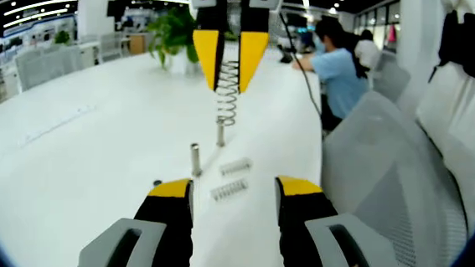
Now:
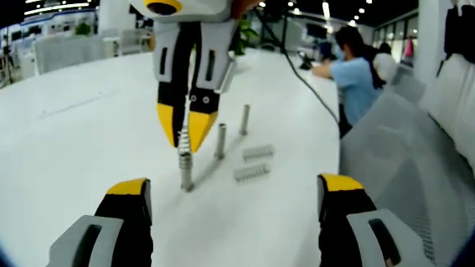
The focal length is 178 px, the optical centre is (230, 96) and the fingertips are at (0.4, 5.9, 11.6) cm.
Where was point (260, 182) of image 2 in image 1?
[238, 199]
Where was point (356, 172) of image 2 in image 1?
[337, 179]
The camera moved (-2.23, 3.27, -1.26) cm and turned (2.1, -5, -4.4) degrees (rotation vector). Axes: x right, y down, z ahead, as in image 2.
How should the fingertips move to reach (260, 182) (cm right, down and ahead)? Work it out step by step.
In image 1: (238, 199)
Lens distortion: too large to triangulate
Estimated depth: about 22.3 cm
Right of the camera: about 4.1 cm
Down from the camera: about 11.9 cm
From the fingertips = (right, down, depth) - fingertips = (4.1, 11.9, 22.3) - (0.4, 5.9, 11.6) = (3.7, 6.0, 10.7) cm
Is that point where the fingertips would close? no
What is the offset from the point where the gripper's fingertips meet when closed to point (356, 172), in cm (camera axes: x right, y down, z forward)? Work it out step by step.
In image 1: (337, 179)
Lens distortion: large, but it has little effect on this depth
Corrected for the turn = (337, 179) rotated by (-2.1, 5, 4.4) degrees = (354, 202)
Parallax in y = 202 - 172 = 30 px
Pixels from centre = 202 - 96 = 106 px
Depth = (focal length * move down - pixels from centre * move ahead) / parallax = (178 * 3.27 - 106 * (-1.26)) / 30 = (582.06 - (-133.56)) / 30 = 715.62 / 30 = 23.9 cm
Right of the camera: about 22.6 cm
Down from the camera: about 13.5 cm
From the fingertips = (right, down, depth) - fingertips = (22.6, 13.5, 23.9) - (0.4, 5.9, 11.6) = (22.2, 7.6, 12.3) cm
Is that point where the fingertips would close? no
